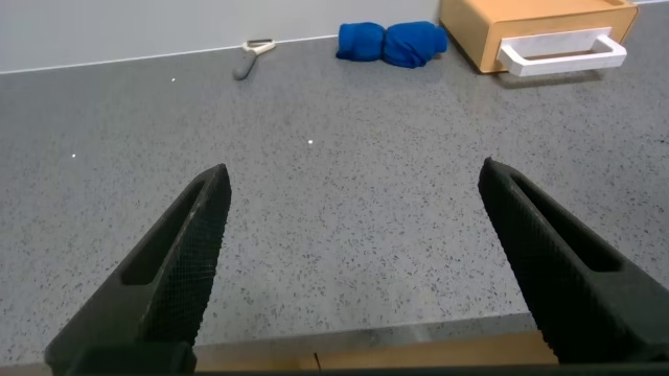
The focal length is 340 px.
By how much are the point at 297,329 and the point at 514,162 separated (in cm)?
28.7

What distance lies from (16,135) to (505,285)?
65.9 cm

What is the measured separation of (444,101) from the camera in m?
0.46

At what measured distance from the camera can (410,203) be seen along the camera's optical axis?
34.0 cm

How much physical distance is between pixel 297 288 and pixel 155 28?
1.911 feet

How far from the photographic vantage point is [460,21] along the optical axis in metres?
0.54

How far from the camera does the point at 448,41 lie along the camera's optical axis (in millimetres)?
590

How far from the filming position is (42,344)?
0.876 feet

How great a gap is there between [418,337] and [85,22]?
29.12 inches

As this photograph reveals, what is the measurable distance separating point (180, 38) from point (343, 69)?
32.6 centimetres

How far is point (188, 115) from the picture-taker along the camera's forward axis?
490mm

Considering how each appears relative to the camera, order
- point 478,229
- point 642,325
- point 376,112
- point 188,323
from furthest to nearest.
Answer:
point 376,112 > point 478,229 > point 188,323 > point 642,325

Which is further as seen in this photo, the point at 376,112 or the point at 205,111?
the point at 205,111

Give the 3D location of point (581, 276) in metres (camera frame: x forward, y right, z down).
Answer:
(0.072, 0.055, 0.019)

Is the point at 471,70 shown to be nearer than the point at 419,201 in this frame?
No

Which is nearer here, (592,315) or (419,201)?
(592,315)

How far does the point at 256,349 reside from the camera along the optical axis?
0.26 m

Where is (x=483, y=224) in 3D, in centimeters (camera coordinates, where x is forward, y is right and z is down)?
(31.5, 14.5, 3.5)

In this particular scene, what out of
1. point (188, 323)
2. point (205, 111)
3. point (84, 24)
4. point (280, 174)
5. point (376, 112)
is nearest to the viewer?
point (188, 323)

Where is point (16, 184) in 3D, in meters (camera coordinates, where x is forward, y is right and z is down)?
(0.411, -0.383, -0.003)

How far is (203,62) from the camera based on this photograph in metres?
0.61

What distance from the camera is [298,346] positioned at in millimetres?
261

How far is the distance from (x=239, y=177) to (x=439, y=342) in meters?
0.26
